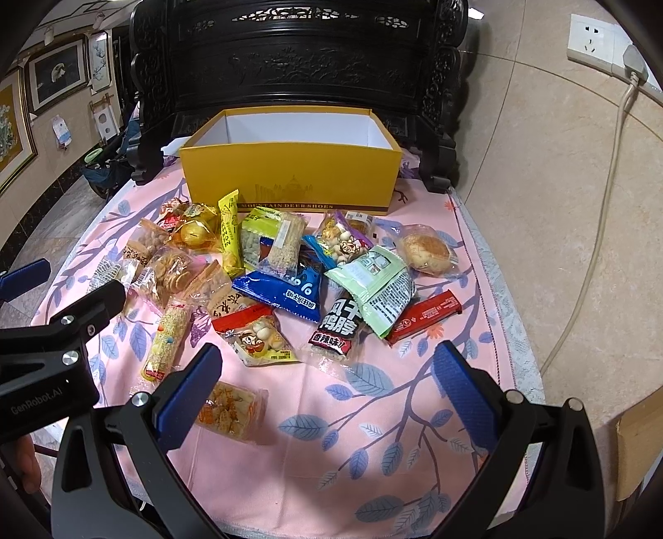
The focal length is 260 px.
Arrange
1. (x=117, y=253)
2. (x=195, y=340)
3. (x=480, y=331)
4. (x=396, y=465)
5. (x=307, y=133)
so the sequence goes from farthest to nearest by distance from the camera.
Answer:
(x=307, y=133), (x=117, y=253), (x=480, y=331), (x=195, y=340), (x=396, y=465)

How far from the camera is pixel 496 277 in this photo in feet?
1.110

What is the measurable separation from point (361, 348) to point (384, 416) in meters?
0.077

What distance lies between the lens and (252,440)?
0.616 ft

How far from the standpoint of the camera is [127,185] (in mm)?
454

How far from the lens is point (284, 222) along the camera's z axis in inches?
12.11

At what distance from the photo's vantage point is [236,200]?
1.124ft

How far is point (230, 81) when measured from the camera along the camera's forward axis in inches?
17.90

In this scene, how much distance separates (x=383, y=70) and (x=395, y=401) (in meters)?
0.632

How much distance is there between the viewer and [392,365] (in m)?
0.249

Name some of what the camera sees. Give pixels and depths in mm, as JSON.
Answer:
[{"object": "blue packet", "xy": [286, 290], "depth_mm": 257}, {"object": "red bar", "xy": [427, 317], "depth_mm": 274}]

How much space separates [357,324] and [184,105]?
2.200 feet

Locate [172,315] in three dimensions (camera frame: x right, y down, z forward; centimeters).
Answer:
(-17.1, 4.8, 23.8)

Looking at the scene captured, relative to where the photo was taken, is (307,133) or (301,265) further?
(307,133)

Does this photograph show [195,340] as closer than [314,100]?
Yes

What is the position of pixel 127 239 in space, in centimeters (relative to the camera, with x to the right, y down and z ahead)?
(-35.0, -5.6, 33.9)

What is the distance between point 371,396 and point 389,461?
0.070 metres

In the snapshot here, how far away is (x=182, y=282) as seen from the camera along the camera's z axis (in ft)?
0.908
